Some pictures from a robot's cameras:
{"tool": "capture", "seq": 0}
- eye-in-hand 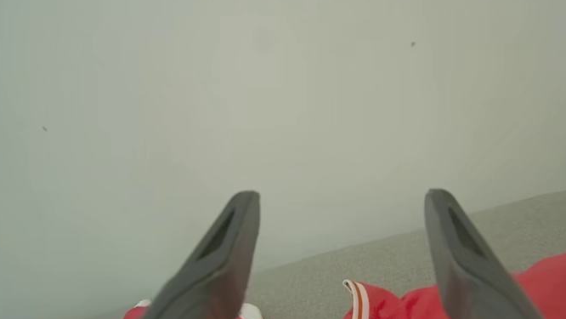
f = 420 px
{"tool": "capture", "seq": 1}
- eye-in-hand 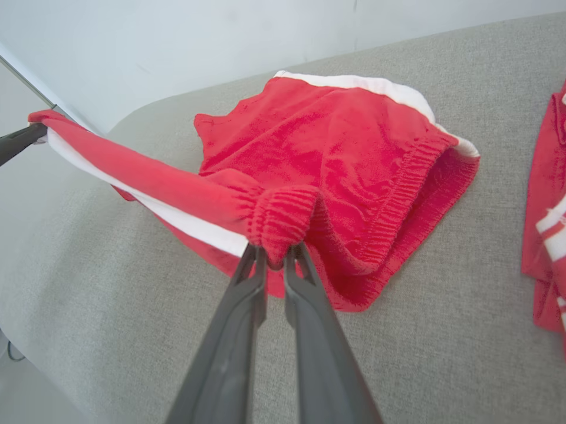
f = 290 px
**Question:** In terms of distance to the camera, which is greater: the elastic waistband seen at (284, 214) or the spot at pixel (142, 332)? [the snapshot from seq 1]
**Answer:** The spot at pixel (142, 332), by depth.

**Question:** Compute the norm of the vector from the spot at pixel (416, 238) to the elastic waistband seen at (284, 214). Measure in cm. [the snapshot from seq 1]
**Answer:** Around 10.5 centimetres, point to point.

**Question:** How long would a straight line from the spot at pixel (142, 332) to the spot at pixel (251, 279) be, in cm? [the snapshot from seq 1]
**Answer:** Roughly 20.6 centimetres.

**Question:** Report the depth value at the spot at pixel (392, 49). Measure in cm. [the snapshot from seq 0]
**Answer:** 55.7 centimetres or so.

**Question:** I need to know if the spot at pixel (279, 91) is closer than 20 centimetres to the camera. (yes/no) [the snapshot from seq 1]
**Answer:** No

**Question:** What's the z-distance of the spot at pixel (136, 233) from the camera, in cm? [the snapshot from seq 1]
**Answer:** It's 30.2 centimetres away.

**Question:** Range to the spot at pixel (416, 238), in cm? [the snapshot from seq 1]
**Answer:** 16.7 centimetres or so.

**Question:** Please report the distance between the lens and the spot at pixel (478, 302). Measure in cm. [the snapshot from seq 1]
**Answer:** I'd say 14.1 centimetres.

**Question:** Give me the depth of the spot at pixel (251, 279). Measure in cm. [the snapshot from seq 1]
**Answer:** 8.1 centimetres or so.

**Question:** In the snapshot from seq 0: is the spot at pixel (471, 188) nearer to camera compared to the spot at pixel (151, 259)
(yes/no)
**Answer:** Yes

